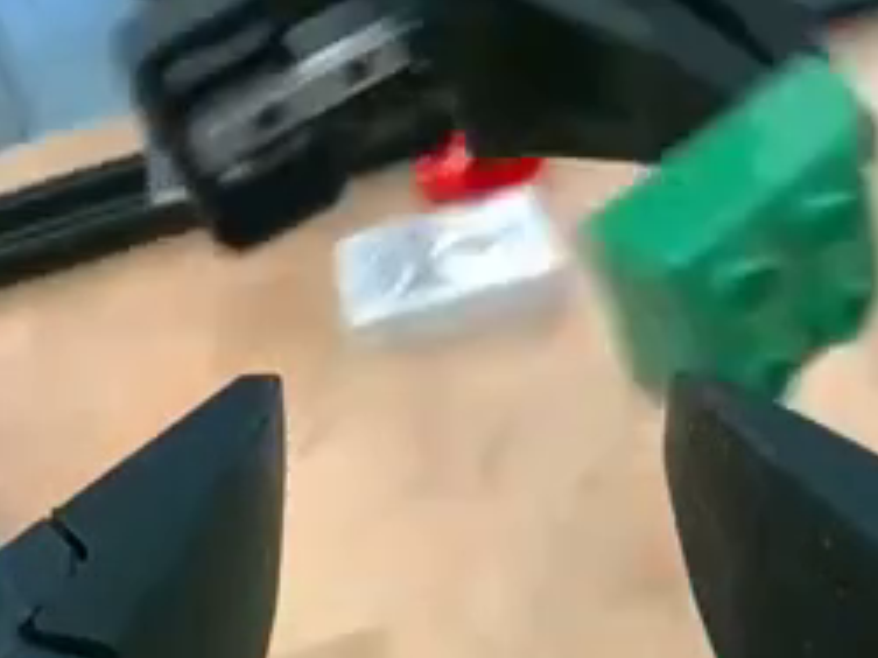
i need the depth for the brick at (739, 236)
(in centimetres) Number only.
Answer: 15.1
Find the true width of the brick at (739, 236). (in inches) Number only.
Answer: 1.8
